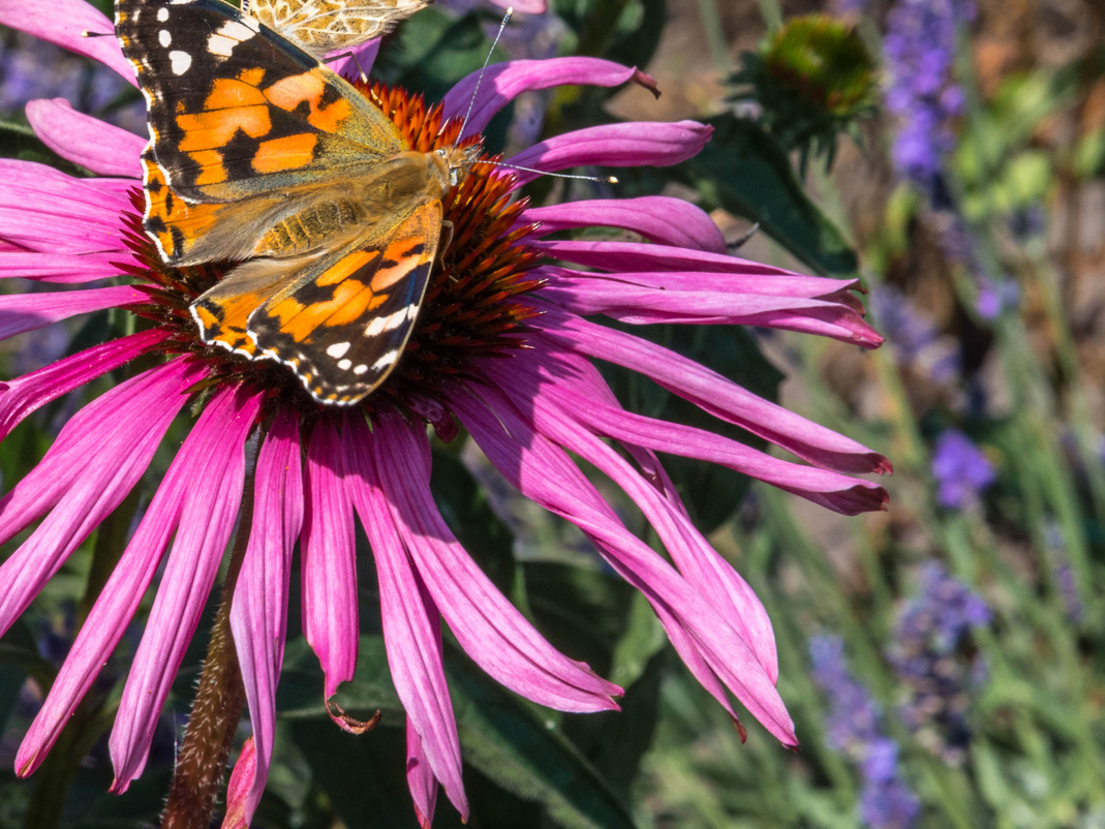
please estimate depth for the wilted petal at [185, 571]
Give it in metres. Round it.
I'd say 0.17 m.
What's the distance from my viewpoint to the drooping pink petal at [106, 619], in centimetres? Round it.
The depth is 17 cm.
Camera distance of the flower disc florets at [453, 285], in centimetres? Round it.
Roughly 19 cm from the viewpoint.
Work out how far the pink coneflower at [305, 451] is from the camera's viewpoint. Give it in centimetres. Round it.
Maybe 19 cm.
